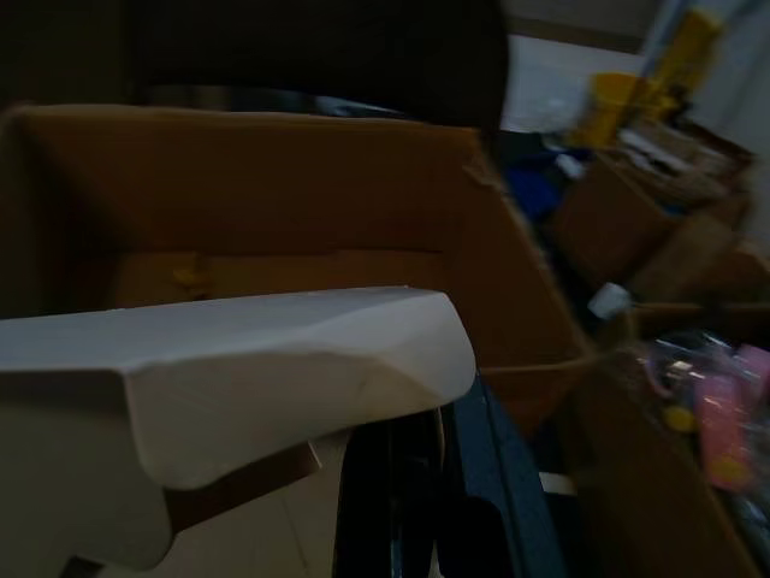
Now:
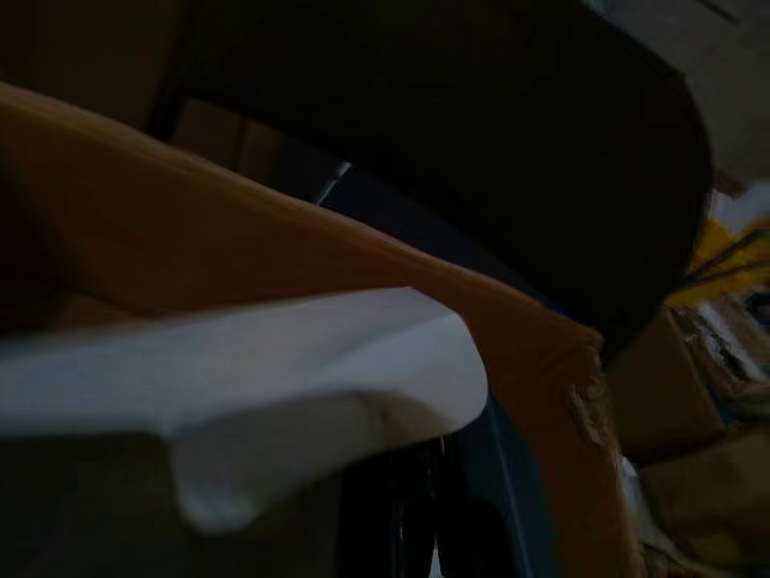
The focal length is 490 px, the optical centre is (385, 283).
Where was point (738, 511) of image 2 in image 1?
[702, 274]
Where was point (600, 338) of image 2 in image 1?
[476, 130]
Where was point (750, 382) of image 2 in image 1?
[678, 175]
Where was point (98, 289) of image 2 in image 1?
[143, 237]
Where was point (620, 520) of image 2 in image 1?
[501, 211]
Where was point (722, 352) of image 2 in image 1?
[651, 162]
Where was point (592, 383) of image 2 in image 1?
[471, 155]
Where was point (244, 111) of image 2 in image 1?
[189, 82]
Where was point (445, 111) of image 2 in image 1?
[311, 27]
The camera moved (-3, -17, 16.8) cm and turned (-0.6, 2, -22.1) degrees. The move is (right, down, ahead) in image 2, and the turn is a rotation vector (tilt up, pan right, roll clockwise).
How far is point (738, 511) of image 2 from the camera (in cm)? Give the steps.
Match in image 1: (702, 274)
Lens distortion: small
With the camera's turn undone = (702, 274) rotated by (0.6, -2, 22.1) degrees = (660, 383)
Shift in y = 383 − 511 = -128 px
Pixels from centre = 383 − 283 = 100 px
Depth = (focal length × move down − pixels from centre × move ahead) / shift = (490 × (-17) − 100 × 16.8) / (-128) = (-8330 − 1680) / (-128) = -10010 / (-128) = 78.2 cm
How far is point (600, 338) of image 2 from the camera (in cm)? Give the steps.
Match in image 1: (476, 130)
Lens distortion: small
With the camera's turn undone = (476, 130) rotated by (0.6, -2, 22.1) degrees = (511, 168)
Shift in y = 168 − 338 = -170 px
Pixels from centre = 168 − 283 = -115 px
Depth = (focal length × move down − pixels from centre × move ahead) / shift = (490 × (-17) − (-115) × 16.8) / (-170) = (-8330 − (-1932)) / (-170) = -6398 / (-170) = 37.6 cm
